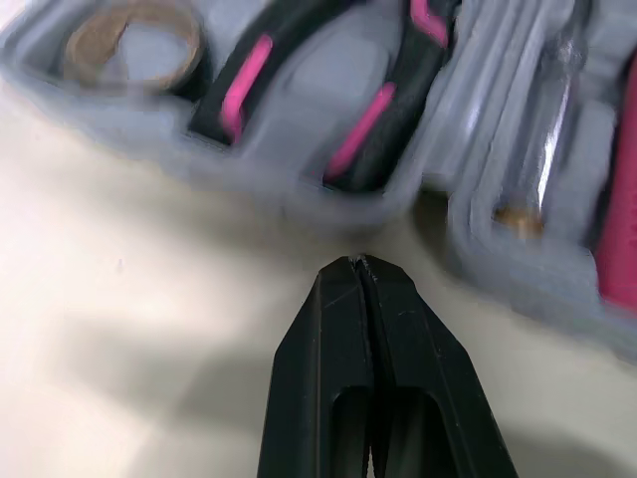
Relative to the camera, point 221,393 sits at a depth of 0.08 m.
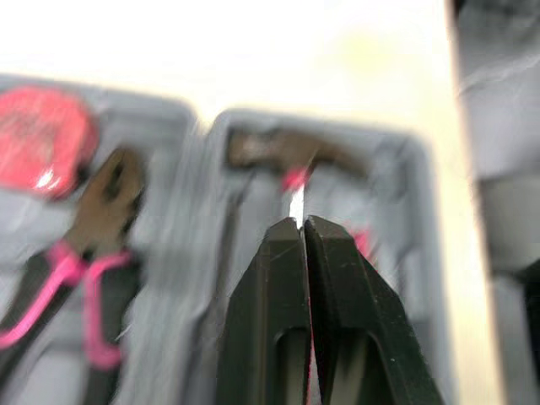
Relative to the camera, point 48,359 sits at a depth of 0.13 m.
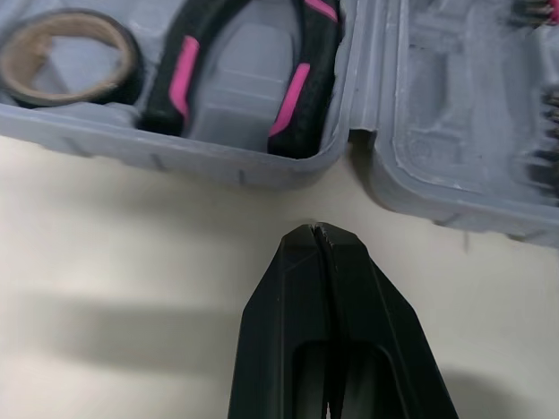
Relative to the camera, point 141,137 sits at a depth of 0.09 m.
